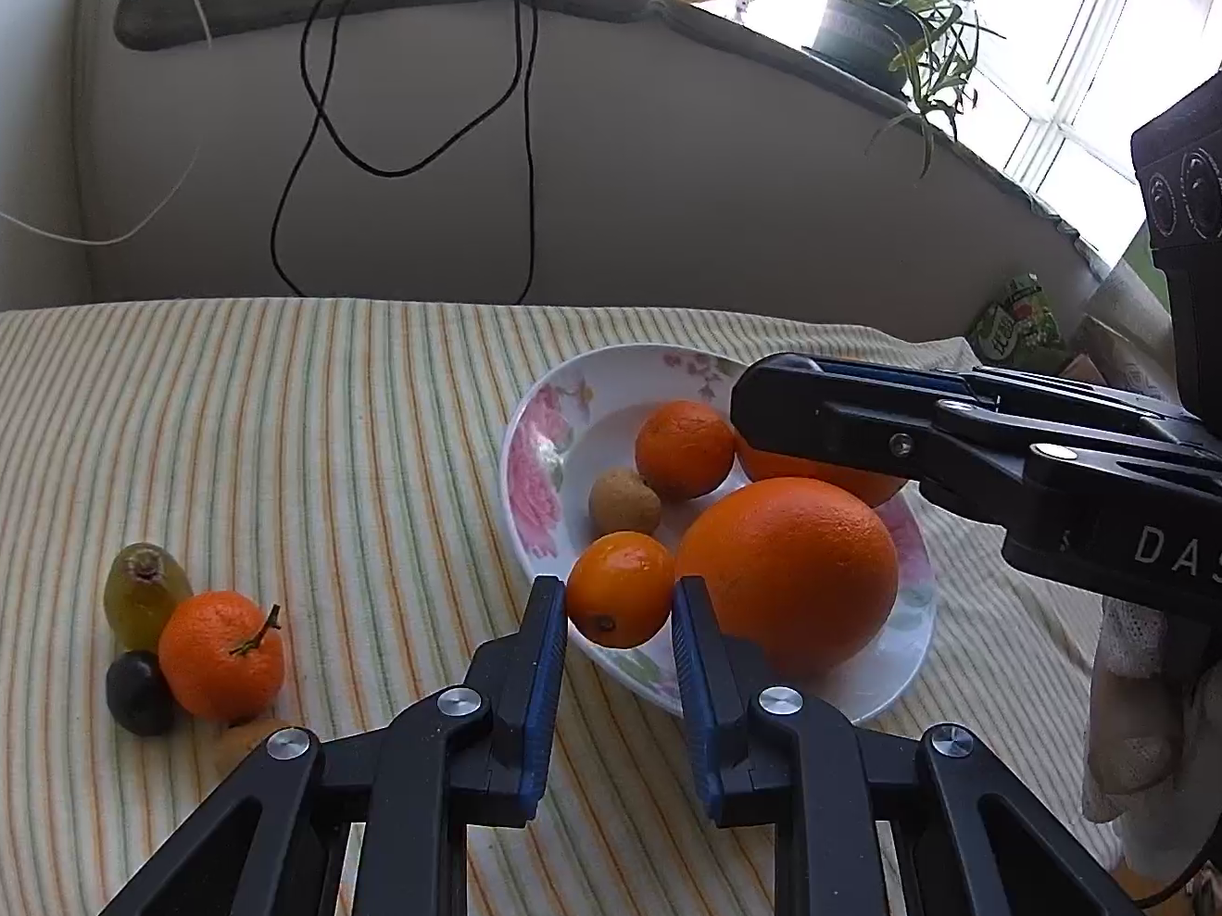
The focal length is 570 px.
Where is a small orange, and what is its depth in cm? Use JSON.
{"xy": [618, 589], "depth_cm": 11.4}
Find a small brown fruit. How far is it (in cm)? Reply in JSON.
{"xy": [625, 500], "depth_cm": 19.4}
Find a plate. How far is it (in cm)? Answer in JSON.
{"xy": [530, 461], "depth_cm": 19.2}
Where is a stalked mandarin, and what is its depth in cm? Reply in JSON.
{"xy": [220, 652], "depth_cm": 11.1}
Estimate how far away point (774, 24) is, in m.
0.991
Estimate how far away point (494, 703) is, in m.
0.082
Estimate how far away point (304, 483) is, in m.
0.185
